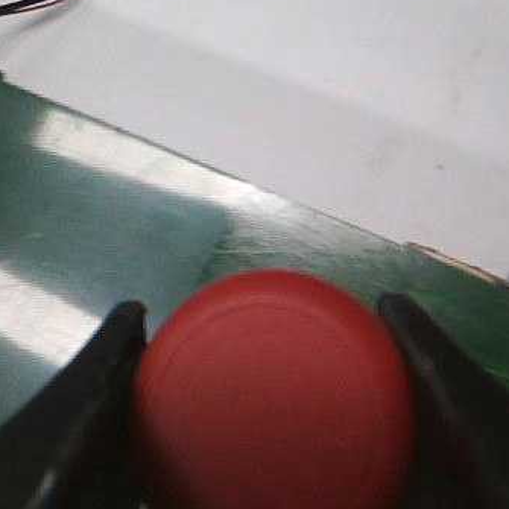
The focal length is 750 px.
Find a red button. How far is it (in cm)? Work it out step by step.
Pixel: (274, 401)
Opposite edges: (134, 402), (414, 402)
Size in the image = 414 - 134 = 280 px
Physical size: about 3.4 cm
Distance from the camera = focal length * physical size / size in the image = 750 * 3.4 / 280 = 9.1 cm
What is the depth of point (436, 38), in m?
0.35
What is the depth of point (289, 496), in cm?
8.4
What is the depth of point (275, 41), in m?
0.35
